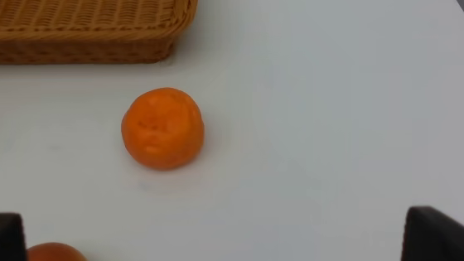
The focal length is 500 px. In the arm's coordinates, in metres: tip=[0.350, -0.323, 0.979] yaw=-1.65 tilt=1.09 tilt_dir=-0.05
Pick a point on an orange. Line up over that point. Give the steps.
Orange: pixel (162, 128)
Where the gripper would land: below the picture
Error right in the picture ≈ -0.046 m
Error up in the picture ≈ 0.203 m
Picture right, in the arm's axes = (cos(yaw), sin(yaw)) = (cos(-1.65), sin(-1.65)) = (-0.079, -0.997)
Picture up, in the arm's axes = (-sin(yaw), cos(yaw)) = (0.997, -0.079)
Move = error right * picture right + error up * picture up = -0.046 * (-0.079, -0.997) + 0.203 * (0.997, -0.079) = (0.206, 0.030) m
Target = tip + move = (0.350, -0.323) + (0.206, 0.030) = (0.556, -0.293) m
Distance to move = sqrt(0.206^2 + 0.030^2) = 0.208 m
Lined up before moving (within 0.02 m)? 0.208 >= 0.02, so no
